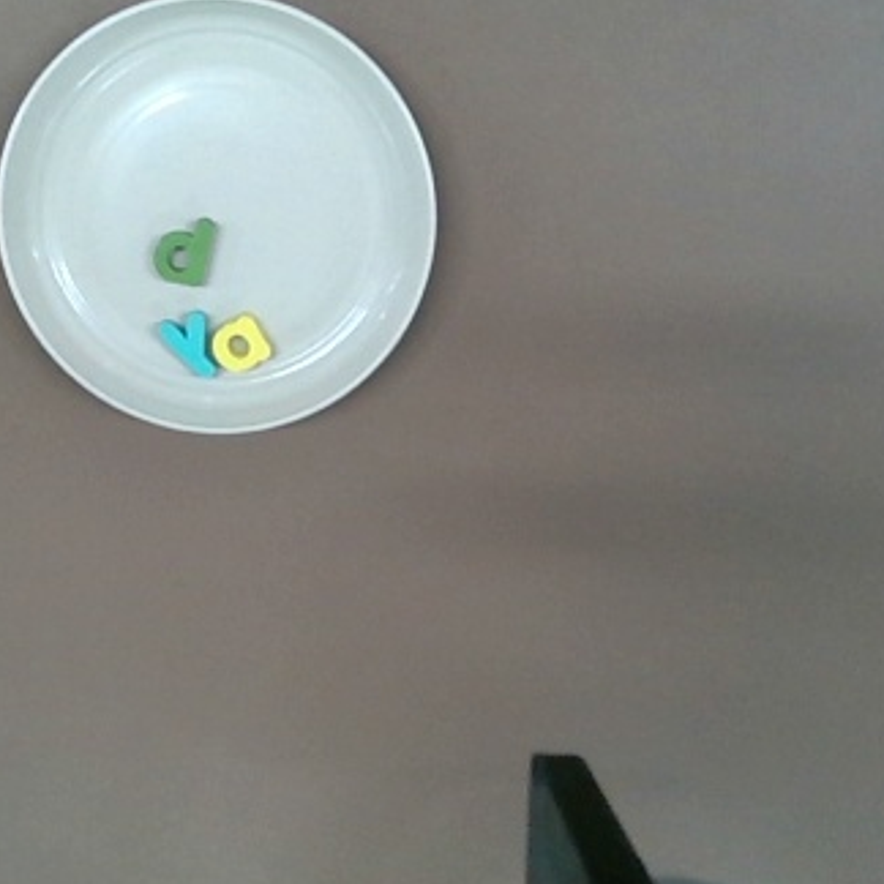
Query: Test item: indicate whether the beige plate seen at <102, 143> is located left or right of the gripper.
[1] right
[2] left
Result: 2
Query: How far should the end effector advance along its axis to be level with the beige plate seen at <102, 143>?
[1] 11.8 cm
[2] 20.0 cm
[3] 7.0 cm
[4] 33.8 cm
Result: 4
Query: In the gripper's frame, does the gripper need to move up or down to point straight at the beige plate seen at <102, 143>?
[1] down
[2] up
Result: 2
